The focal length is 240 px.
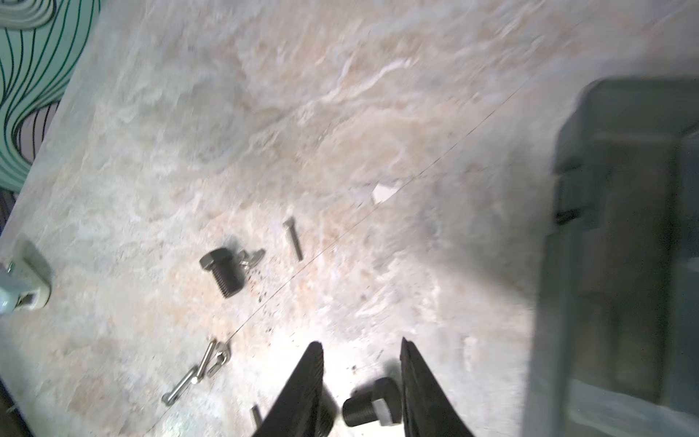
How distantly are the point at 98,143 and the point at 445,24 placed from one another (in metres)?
0.449

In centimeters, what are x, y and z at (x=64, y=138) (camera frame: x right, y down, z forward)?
(-42.4, -10.7, 36.0)

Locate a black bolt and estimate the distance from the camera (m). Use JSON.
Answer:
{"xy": [372, 402], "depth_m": 0.167}

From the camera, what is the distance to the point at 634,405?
0.118 m

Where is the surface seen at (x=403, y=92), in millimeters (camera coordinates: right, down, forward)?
(44, -100, 214)

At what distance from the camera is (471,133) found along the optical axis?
192mm

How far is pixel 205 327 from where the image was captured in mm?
233

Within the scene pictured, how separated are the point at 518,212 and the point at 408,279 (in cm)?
9.0

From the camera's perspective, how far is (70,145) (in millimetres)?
353

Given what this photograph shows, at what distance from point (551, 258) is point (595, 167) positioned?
5.3 centimetres

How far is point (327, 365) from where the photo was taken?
7.64 inches

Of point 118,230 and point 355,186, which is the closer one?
point 355,186

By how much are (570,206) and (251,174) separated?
25.3 cm

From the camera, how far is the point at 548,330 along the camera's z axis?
0.464 ft

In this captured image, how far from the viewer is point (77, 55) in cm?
38.7

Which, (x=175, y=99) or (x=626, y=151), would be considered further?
(x=175, y=99)

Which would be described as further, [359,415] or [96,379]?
[96,379]

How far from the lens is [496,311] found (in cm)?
16.7
